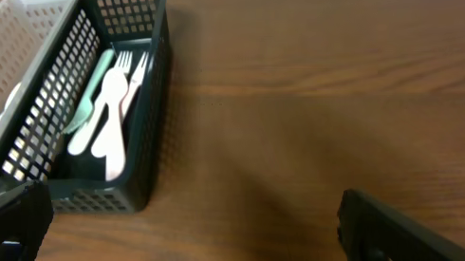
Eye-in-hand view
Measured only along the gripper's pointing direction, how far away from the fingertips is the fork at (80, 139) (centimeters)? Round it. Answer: 22
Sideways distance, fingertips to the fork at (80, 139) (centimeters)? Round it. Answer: left: 13
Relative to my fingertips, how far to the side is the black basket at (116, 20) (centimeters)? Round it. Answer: left: 11
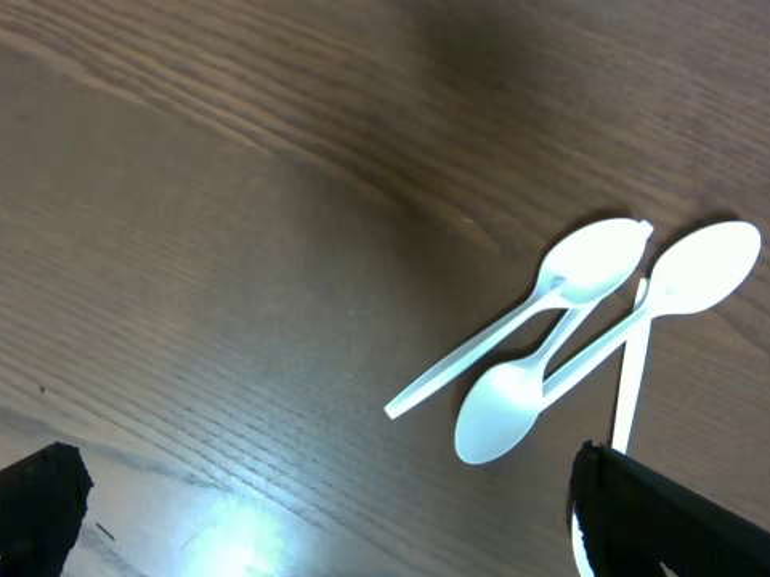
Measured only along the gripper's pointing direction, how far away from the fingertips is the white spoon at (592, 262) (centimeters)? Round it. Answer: 19
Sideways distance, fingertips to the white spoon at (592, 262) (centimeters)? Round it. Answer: right: 15
